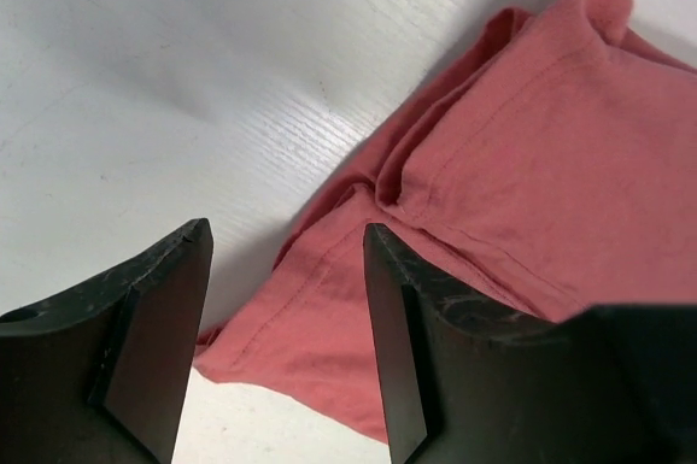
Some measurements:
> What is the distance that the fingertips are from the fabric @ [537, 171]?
4.6 in away.
